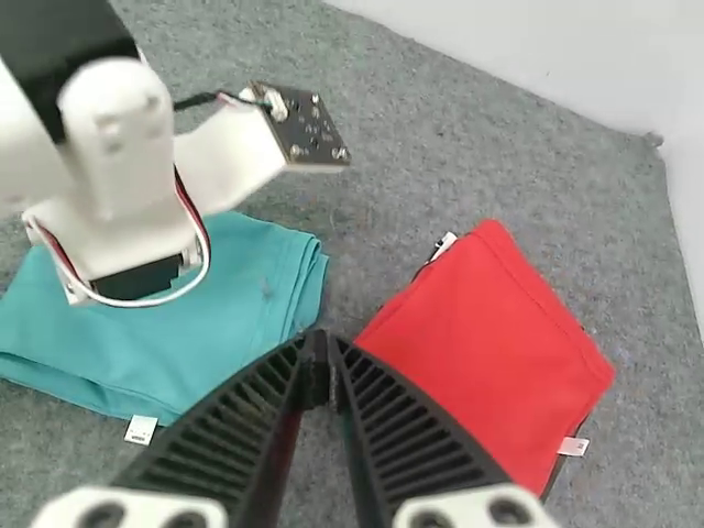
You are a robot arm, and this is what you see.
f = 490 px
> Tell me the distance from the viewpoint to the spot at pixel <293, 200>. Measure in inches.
~15.4 inches
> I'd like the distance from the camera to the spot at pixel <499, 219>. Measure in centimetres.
~47.2 centimetres
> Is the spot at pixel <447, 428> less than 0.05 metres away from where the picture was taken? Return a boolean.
False
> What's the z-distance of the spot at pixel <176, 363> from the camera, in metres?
~0.307 metres
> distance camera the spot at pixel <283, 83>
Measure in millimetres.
~436 millimetres
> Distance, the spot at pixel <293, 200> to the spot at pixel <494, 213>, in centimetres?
~19.8 centimetres
